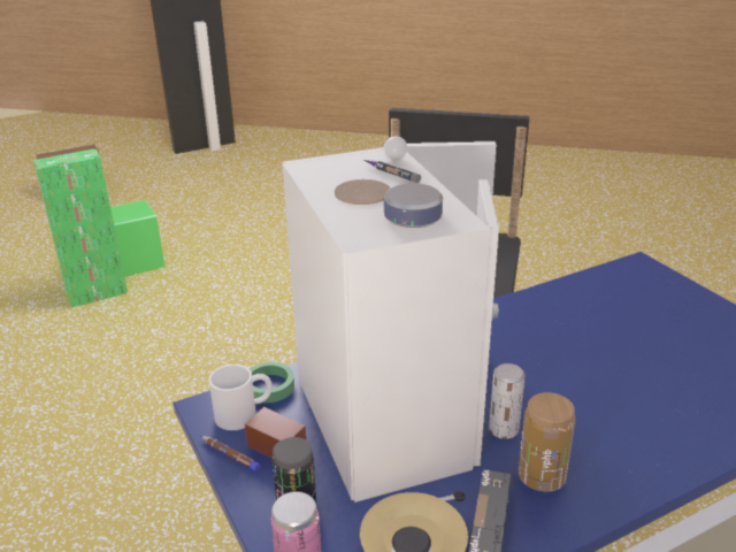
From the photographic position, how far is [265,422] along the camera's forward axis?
4.436 feet

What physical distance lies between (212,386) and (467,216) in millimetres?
572

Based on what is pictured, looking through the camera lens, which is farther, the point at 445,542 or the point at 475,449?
the point at 475,449

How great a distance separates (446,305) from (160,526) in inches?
51.00

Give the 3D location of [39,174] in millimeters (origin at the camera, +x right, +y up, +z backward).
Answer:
(-1149, 356, -2703)

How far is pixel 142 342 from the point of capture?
2781 millimetres

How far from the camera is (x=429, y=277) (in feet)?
3.58

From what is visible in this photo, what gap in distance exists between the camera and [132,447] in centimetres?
230.8

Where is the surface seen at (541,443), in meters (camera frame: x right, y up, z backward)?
(0.273, -0.264, -1.219)

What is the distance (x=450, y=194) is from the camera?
46.71 inches

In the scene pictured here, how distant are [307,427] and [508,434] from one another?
36.4 centimetres

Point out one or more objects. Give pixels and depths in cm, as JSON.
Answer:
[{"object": "can", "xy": [413, 205], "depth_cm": 107.5}, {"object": "mug", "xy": [237, 400], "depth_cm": 138.4}, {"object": "jar", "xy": [546, 442], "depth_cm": 121.4}, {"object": "ball", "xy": [395, 147], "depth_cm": 128.4}]

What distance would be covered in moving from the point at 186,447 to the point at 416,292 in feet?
4.72

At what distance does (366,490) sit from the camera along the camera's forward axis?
125.7 centimetres

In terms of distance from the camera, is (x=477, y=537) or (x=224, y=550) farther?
(x=224, y=550)

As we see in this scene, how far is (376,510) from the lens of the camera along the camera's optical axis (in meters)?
1.23

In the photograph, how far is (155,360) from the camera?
105.67 inches

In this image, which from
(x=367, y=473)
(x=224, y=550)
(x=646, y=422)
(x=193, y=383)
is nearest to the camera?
(x=367, y=473)
